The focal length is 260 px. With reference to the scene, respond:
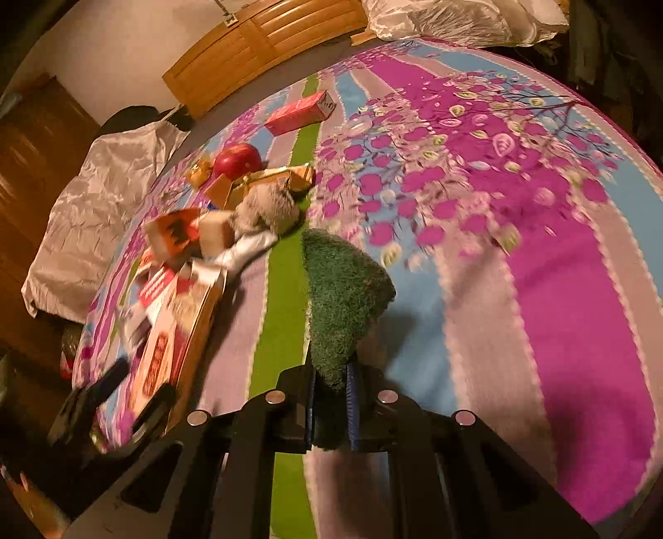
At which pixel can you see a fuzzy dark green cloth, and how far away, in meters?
(342, 290), 0.101 meters

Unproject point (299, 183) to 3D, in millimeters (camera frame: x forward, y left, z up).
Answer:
(243, 32, 100)

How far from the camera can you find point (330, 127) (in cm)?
32.7

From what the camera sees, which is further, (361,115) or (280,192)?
(361,115)

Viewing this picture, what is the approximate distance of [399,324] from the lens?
14.3 centimetres

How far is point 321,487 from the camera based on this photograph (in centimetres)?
11.0

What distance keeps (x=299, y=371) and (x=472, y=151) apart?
0.218m

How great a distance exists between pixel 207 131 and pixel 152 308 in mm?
1051

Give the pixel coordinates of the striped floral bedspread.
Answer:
(560,270)

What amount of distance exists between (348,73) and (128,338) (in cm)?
71.8

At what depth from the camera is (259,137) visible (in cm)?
47.0

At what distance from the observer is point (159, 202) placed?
2.155 ft

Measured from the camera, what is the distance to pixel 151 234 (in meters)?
0.222

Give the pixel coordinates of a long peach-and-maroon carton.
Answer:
(174,344)

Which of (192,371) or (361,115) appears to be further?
(361,115)

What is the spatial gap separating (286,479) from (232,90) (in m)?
1.970

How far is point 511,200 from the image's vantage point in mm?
141

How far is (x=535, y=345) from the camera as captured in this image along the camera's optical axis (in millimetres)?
99

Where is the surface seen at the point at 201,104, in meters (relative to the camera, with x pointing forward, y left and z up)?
(1.340, 0.943, 1.298)

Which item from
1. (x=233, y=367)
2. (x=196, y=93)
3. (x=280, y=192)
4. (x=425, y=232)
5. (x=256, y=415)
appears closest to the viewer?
(x=256, y=415)
